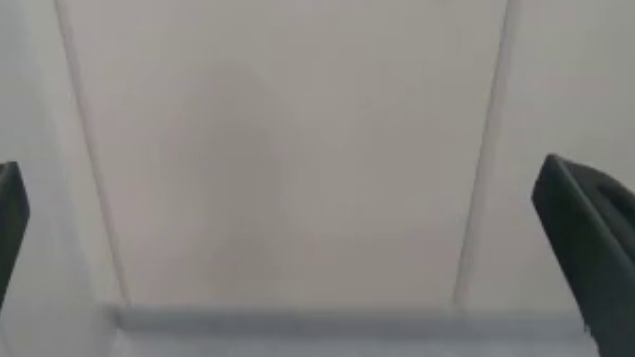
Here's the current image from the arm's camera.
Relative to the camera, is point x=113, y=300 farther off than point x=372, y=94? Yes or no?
Yes.
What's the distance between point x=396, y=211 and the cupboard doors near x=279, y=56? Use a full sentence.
The estimated distance from the cupboard doors near x=279, y=56 to point x=396, y=211 is 220 mm.
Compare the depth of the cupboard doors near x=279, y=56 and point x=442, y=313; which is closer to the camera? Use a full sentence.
Comparing the cupboard doors near x=279, y=56 with point x=442, y=313, the nearer to the camera is the cupboard doors near x=279, y=56.
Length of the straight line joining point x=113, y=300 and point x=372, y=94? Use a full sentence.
The distance of point x=113, y=300 from point x=372, y=94 is about 399 mm.
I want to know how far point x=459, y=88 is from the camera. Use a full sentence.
The camera is separated from point x=459, y=88 by 673 mm.
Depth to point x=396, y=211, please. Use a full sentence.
The camera sees point x=396, y=211 at a depth of 757 mm.
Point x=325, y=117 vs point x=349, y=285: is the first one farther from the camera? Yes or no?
No.
